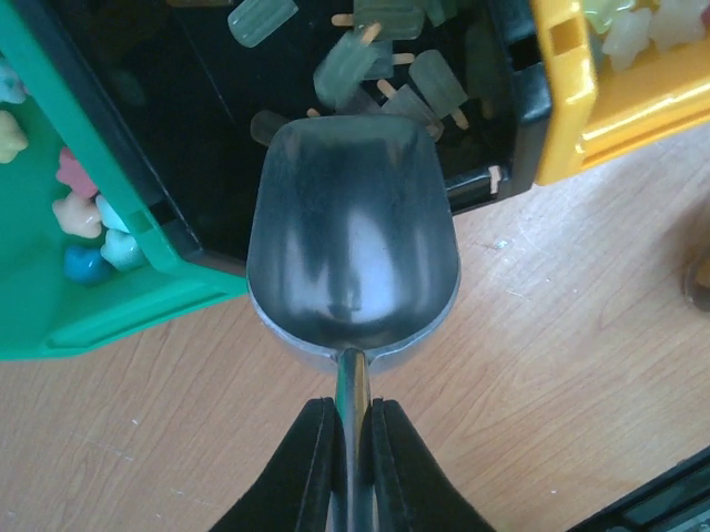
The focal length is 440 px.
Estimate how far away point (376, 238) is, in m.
0.112
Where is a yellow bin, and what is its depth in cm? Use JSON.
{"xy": [607, 111], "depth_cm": 14.3}
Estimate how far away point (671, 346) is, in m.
0.241
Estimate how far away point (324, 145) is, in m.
0.121
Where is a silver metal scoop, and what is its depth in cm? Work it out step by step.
Pixel: (353, 272)
Endpoints: (270, 326), (442, 321)
Apparent size = sqrt((442 - 270)^2 + (326 - 321)^2) = 172 px
True size: about 4.3 cm
Depth = focal length * true size / apparent size = 440 * 4.3 / 172 = 11.0 cm
